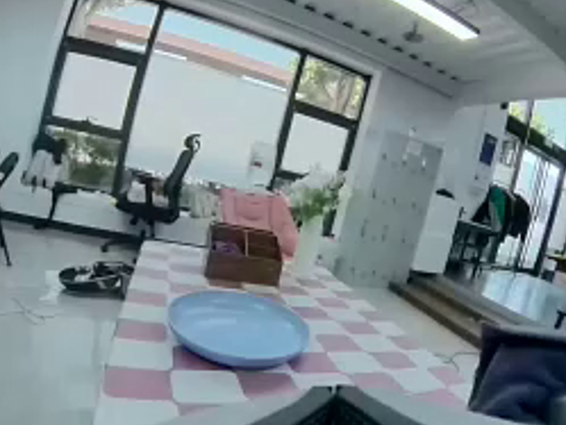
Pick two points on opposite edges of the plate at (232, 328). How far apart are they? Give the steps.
True size ≈ 23.7 cm
Edge pixels: (173, 330), (308, 330)
Size in pixels = 308 − 173 = 135 px
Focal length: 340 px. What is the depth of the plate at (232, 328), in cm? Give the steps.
Distance = focal length × true size ÷ size in pixels = 340 × 23.7 ÷ 135 = 59.7 cm
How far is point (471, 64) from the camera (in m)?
3.87
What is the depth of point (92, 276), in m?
2.00
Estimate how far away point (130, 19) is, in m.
3.04
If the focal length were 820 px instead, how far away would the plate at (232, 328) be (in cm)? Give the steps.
Distance = focal length × true size ÷ size in pixels = 820 × 23.7 ÷ 135 = 144.0 cm
